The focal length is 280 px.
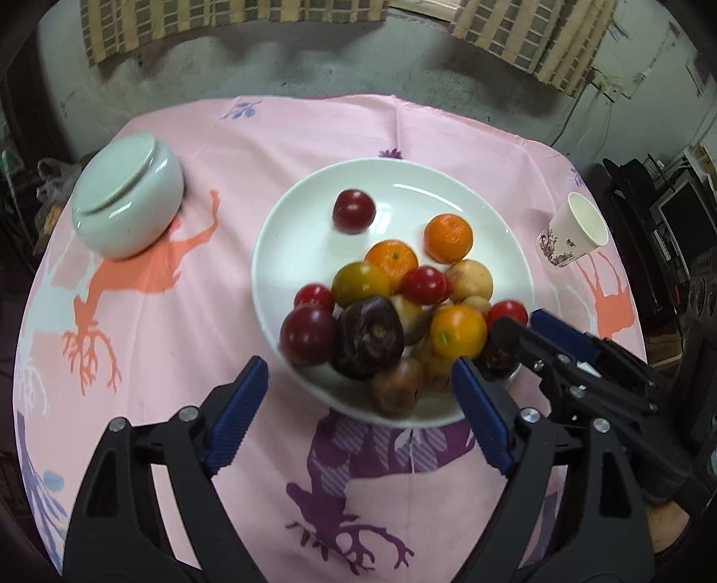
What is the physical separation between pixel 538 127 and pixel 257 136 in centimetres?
101.9

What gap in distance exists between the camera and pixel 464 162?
325mm

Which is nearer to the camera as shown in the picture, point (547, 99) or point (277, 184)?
point (277, 184)

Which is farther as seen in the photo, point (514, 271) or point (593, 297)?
point (593, 297)

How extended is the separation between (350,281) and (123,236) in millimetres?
216

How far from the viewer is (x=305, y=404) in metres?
0.191

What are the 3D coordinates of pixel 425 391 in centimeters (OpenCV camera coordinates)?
(5.0, 7.9, 19.0)

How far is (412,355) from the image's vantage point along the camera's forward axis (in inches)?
7.67

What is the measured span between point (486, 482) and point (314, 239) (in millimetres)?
275

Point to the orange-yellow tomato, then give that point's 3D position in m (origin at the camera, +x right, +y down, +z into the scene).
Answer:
[458,332], at (0.063, 0.030, 0.164)

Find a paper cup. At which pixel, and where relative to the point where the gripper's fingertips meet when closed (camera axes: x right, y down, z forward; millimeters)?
(574, 233), offset (233, -90, 96)

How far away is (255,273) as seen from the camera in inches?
7.72

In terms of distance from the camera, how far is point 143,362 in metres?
0.176

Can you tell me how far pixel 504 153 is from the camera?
35.4cm

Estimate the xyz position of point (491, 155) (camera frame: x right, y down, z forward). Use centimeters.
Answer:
(19.8, -19.2, 34.3)

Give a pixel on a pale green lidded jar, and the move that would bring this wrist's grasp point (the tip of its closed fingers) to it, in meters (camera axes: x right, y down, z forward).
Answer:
[128,206], offset (-0.202, -0.103, 0.041)

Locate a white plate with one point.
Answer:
[287,233]

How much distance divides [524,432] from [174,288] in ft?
0.854

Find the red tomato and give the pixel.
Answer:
[507,312]

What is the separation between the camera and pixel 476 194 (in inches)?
10.67

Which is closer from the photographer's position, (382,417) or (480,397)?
(480,397)

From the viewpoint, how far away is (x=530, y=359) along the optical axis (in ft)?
0.390
